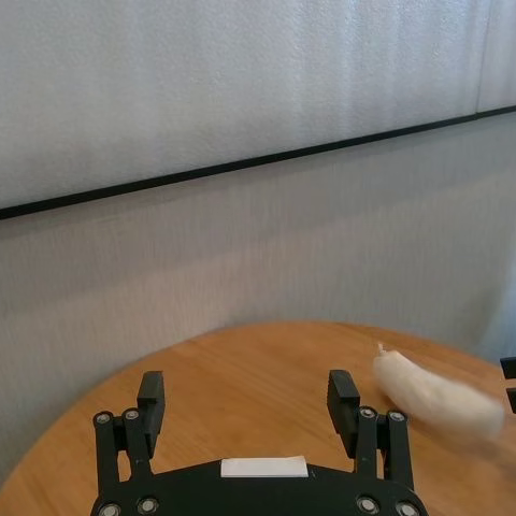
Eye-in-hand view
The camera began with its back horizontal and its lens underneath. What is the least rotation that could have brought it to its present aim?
67 degrees
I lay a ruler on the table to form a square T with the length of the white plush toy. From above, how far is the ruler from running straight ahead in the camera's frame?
42 degrees
